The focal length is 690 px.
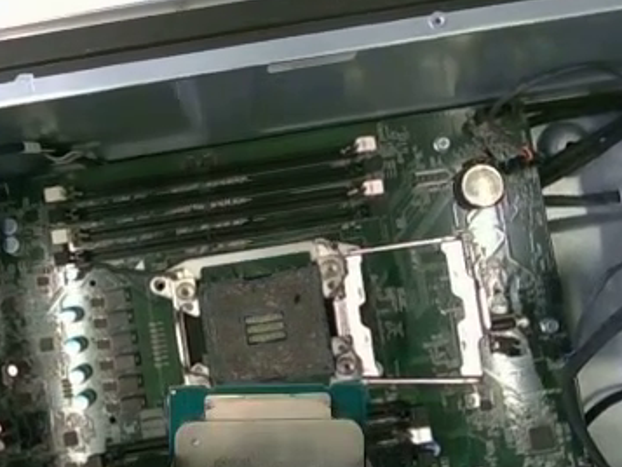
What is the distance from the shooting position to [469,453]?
0.339m

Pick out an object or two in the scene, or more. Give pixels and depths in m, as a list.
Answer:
- cpu cover (476, 318): 0.292 m

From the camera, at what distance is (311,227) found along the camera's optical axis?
33.6 centimetres

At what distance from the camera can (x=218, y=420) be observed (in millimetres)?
158

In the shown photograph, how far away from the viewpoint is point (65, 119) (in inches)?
10.11

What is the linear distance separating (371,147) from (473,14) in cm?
13.3

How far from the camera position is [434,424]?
33.9cm

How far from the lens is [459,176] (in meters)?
0.343

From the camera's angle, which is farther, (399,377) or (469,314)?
(399,377)

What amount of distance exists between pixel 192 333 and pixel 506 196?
0.165m

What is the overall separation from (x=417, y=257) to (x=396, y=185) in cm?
3.6

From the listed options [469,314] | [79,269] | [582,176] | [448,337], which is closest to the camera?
[469,314]

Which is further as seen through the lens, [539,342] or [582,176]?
[582,176]

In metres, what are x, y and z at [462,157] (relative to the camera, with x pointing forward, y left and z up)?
(0.347, -0.073, 0.037)

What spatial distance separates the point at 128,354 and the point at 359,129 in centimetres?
15.5

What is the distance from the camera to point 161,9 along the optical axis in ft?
0.614

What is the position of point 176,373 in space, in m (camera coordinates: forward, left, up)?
(0.326, 0.064, -0.067)

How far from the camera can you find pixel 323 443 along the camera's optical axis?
159 millimetres
